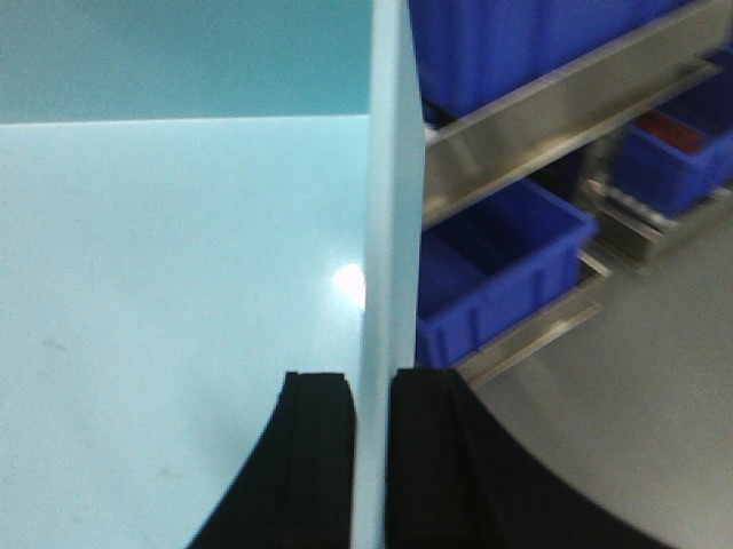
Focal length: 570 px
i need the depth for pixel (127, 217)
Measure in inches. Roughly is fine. 9 inches
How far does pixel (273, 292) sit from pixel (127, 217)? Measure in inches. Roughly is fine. 3 inches
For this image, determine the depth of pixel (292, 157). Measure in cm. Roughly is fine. 25 centimetres
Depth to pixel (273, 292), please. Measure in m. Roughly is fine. 0.23 metres
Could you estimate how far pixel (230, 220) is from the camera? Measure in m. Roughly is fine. 0.24 metres
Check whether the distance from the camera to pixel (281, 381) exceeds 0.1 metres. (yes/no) yes
